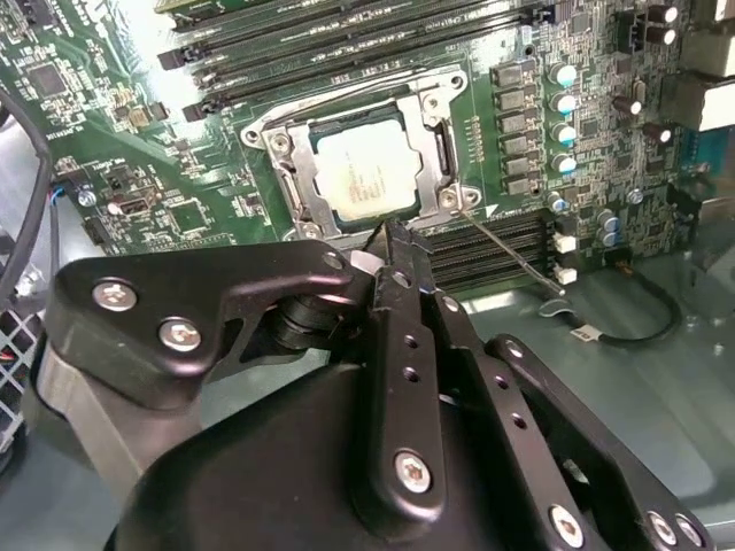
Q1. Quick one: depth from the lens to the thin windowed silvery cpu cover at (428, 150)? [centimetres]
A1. I'd say 20.6 cm.

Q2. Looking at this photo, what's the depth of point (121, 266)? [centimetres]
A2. 7.5 cm.

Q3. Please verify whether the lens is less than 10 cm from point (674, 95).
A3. No.

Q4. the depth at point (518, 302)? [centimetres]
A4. Maybe 25.6 cm.

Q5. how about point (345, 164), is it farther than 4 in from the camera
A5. Yes.

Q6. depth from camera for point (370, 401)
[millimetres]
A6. Roughly 74 mm from the viewpoint.

